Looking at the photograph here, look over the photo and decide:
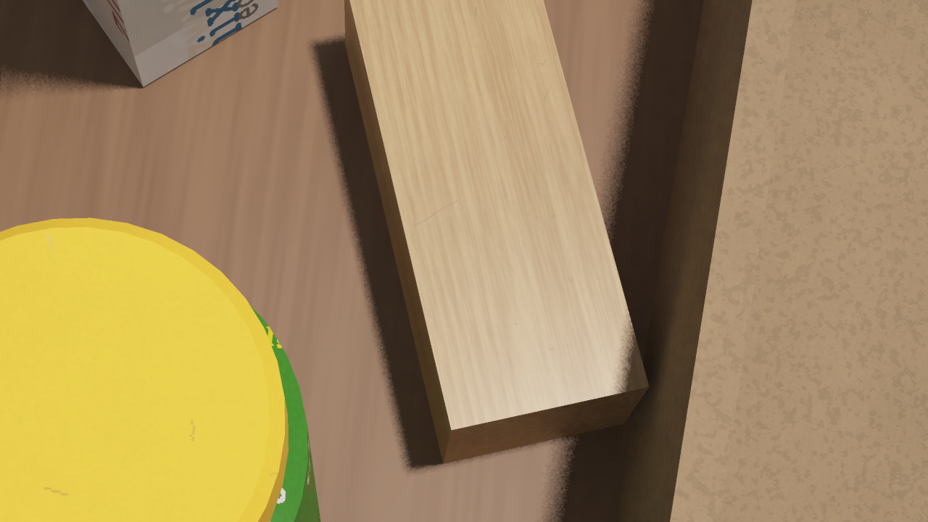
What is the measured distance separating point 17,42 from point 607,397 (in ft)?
0.52

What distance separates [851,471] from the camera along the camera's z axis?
0.35 metres

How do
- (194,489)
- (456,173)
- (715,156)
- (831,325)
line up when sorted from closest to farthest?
(194,489)
(715,156)
(456,173)
(831,325)

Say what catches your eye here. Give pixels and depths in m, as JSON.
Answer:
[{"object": "block", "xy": [493, 222], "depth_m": 0.335}]

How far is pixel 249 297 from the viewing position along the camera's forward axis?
0.36m

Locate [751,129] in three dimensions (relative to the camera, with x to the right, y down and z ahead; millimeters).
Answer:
(51, -24, 299)

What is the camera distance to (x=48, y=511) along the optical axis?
21.4cm

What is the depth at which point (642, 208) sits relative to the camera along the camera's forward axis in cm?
37.4

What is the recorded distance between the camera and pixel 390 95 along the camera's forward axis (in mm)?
342

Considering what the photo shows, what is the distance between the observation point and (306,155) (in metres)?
0.37

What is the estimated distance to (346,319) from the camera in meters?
0.36

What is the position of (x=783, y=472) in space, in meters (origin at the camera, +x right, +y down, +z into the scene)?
(0.068, 0.045, 0.354)

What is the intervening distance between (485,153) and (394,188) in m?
0.02

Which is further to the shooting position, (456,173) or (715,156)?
(456,173)

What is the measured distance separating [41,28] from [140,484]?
0.19 metres

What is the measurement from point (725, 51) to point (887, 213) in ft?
0.22

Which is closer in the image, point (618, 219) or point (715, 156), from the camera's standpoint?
point (715, 156)

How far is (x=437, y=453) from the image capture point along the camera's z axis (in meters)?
0.35
